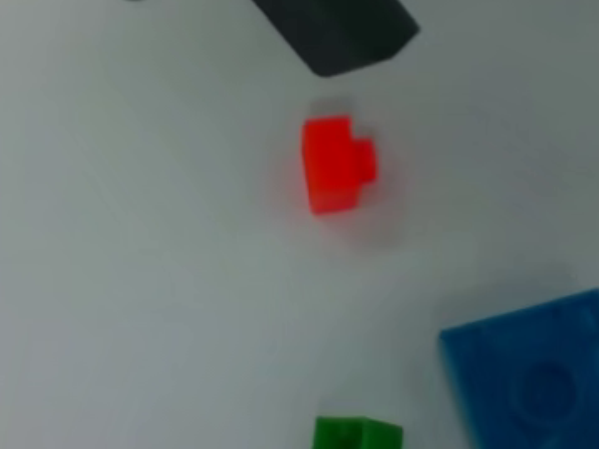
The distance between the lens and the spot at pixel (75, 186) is 0.211 m.
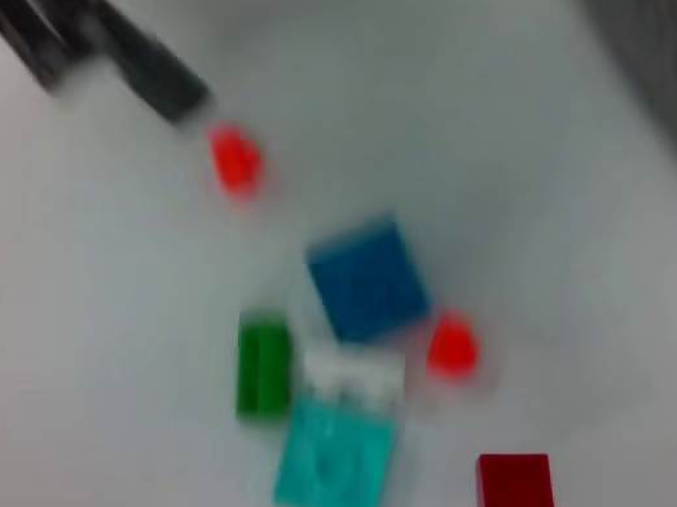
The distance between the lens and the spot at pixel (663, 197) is 0.268 m.
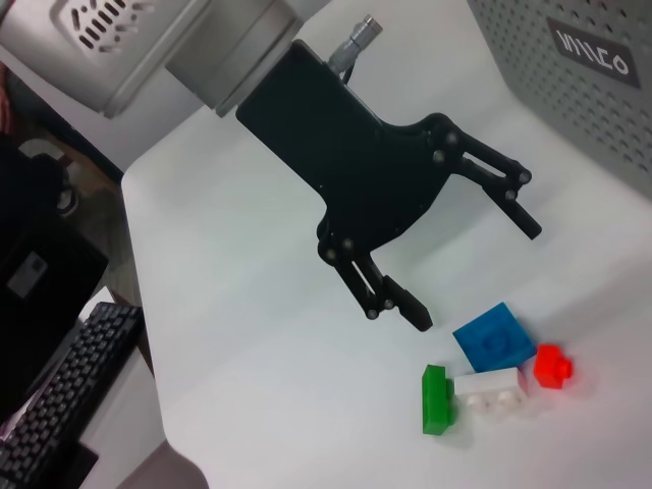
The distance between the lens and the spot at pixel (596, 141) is 0.322 m.
